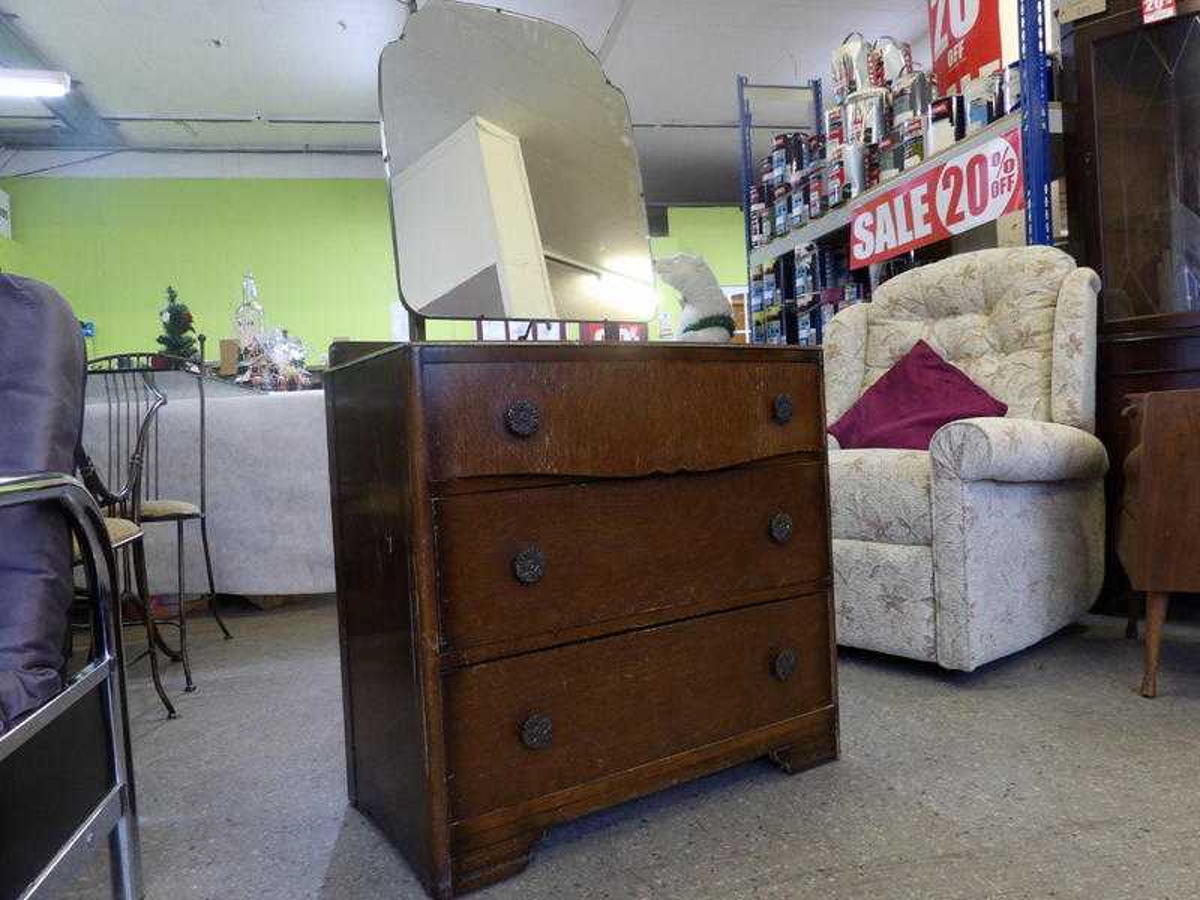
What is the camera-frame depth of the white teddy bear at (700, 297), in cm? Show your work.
Opposite edges: (683, 252), (711, 342)
Physical size across the line of sight ≈ 20.1 cm
Apparent size = √((711 − 683)² + (342 − 252)²) = 94 px
Focal length ≈ 780 px
Depth = focal length × physical size ÷ apparent size = 780 × 20.1 ÷ 94 = 166.8 cm
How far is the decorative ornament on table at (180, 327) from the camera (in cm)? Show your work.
Opposite edges: (171, 285), (179, 359)
Physical size across the line of sight ≈ 32.6 cm
Apparent size = √((179 − 171)² + (359 − 285)²) = 74 px
Depth = focal length × physical size ÷ apparent size = 780 × 32.6 ÷ 74 = 343.6 cm
